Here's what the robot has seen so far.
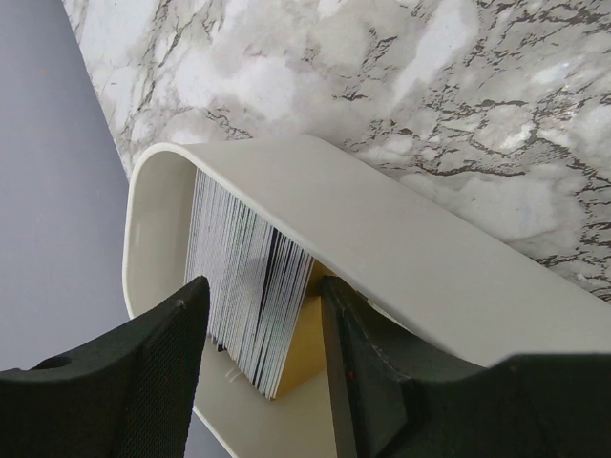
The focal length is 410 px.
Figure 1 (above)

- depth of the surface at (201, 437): 33.6 cm
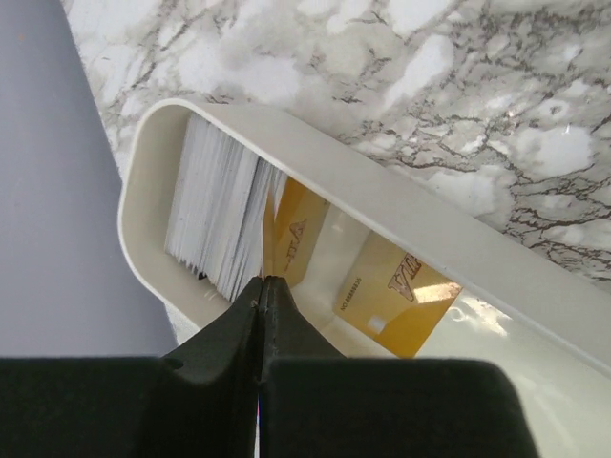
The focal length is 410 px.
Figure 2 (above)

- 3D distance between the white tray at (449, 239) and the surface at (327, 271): 9.9 cm
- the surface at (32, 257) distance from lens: 30.1 cm
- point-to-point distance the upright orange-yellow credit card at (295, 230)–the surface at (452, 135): 9.5 cm
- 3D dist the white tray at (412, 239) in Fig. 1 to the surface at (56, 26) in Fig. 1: 37.5 cm
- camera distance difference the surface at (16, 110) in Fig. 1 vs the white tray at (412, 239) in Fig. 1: 17.5 cm
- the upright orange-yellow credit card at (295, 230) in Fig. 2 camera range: 23.7 cm
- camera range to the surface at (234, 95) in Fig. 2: 26.0 cm
